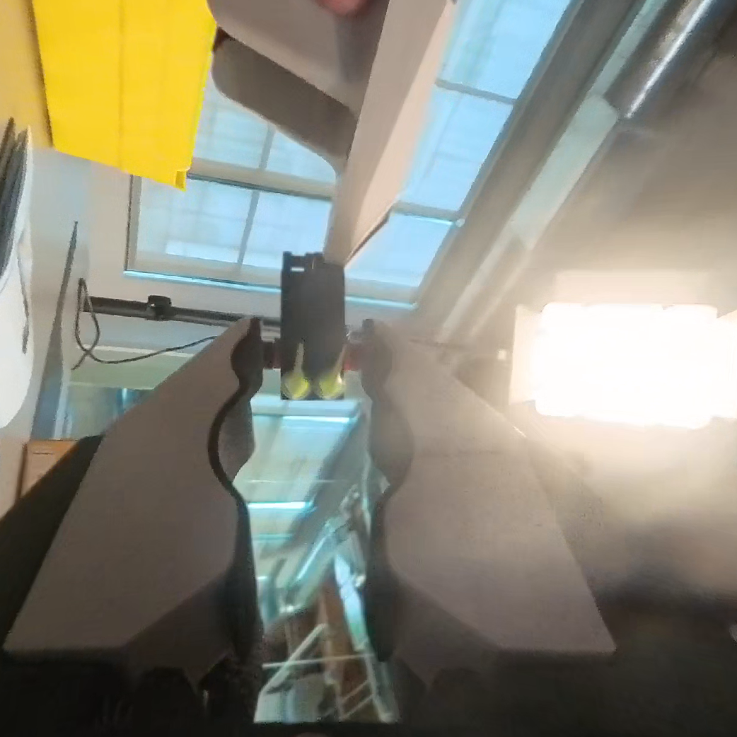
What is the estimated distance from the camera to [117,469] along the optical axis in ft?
0.277

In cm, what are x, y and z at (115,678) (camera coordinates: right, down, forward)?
(-2.8, 3.4, 6.0)

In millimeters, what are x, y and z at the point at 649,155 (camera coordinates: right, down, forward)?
(1203, -930, 2651)

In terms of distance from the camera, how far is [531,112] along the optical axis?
3.254 metres

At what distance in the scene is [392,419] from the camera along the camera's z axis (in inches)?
3.97

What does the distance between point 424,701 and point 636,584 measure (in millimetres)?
32

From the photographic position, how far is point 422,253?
155.50 inches

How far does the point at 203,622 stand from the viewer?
0.067 metres

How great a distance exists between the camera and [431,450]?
0.306ft

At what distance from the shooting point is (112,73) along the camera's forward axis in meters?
0.354

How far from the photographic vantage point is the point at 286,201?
3405 mm

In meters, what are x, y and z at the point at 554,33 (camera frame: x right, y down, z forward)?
(0.922, -1.715, 3.057)

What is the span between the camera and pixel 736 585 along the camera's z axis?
7.058 feet

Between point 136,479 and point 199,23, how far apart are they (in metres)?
0.328

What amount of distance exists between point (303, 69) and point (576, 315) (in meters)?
1.008
